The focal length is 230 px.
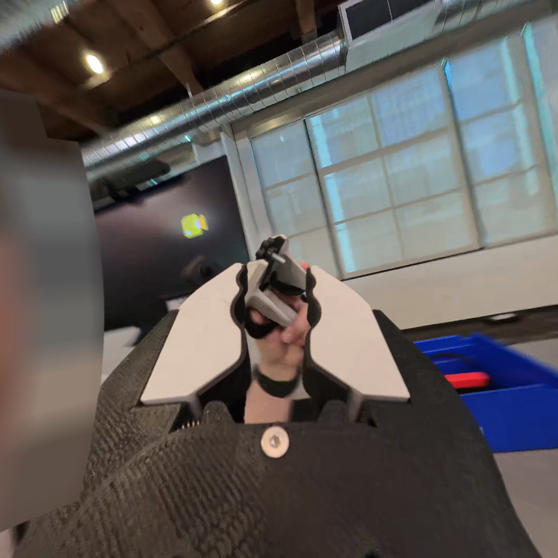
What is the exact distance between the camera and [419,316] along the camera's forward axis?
8.776 feet

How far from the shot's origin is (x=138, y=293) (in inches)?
66.43

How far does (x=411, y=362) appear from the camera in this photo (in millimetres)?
72

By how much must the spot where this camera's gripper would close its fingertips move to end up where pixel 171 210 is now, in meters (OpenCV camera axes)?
(-0.726, -0.456, 1.437)

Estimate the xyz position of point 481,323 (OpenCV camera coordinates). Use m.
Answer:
(2.173, 0.479, 2.516)

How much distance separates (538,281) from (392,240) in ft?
4.832

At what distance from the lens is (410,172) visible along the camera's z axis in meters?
2.667

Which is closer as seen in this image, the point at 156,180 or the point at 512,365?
the point at 512,365

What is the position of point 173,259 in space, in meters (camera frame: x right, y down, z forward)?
(-0.723, -0.137, 1.606)

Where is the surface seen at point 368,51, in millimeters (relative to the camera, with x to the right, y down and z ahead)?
(745, -1888, 1939)

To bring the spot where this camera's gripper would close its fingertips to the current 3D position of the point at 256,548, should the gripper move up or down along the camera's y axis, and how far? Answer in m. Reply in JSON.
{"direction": "down", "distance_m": 0.050}

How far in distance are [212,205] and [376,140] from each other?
2259mm

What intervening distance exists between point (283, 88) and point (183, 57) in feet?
3.316

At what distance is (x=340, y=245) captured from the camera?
2885mm

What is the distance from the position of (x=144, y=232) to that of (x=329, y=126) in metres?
2.439

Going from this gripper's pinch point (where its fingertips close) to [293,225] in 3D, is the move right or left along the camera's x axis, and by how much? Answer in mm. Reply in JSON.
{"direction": "right", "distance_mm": 192}

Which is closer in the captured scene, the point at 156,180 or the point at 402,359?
the point at 402,359

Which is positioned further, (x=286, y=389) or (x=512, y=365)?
(x=512, y=365)

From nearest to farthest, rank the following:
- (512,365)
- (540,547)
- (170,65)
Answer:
(540,547) < (512,365) < (170,65)

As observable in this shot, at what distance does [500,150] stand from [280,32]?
257.6 centimetres

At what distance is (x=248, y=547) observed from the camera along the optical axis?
3.8 centimetres

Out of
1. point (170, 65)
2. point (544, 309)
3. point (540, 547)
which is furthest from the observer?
point (544, 309)

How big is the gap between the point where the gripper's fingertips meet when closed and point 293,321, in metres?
0.123

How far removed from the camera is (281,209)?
300.3 cm

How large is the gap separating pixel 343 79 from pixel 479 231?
7.367 ft

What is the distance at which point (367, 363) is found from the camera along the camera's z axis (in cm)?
7.2

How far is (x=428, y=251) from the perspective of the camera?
8.821 ft
